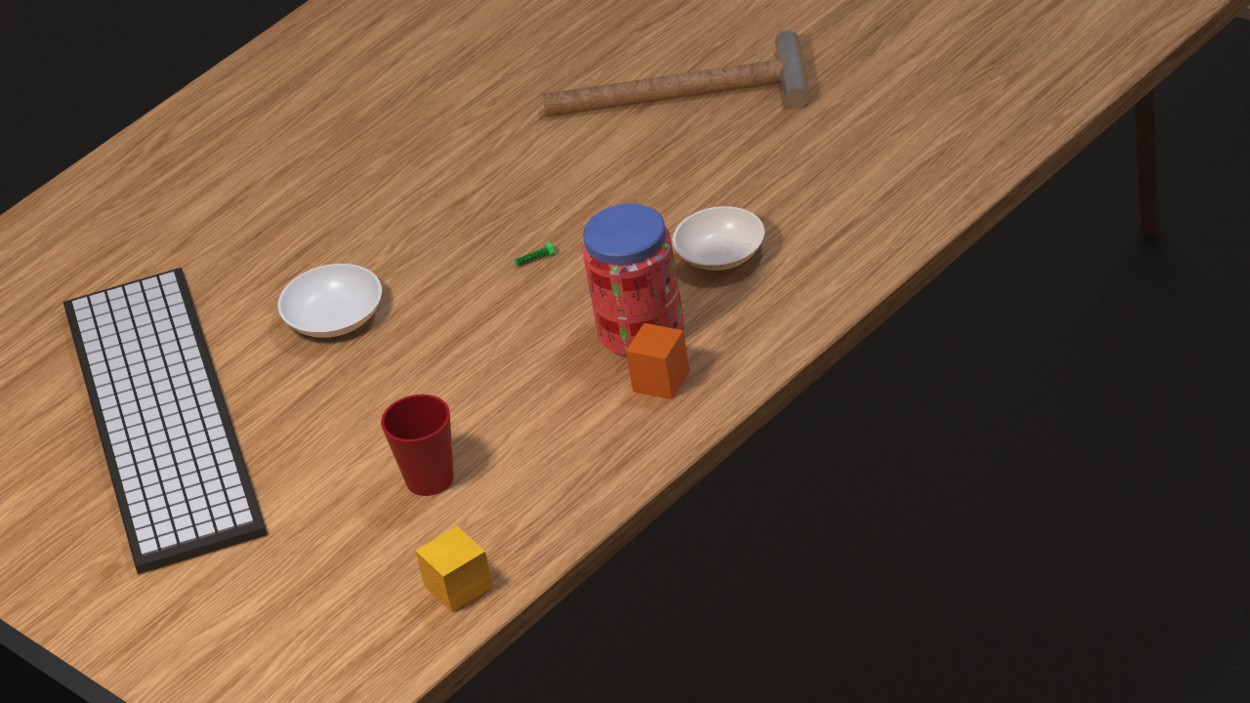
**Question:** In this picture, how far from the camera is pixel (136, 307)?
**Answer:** 3.54 m

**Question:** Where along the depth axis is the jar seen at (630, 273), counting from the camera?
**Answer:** 3.32 m

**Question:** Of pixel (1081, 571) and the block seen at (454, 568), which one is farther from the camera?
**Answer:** pixel (1081, 571)

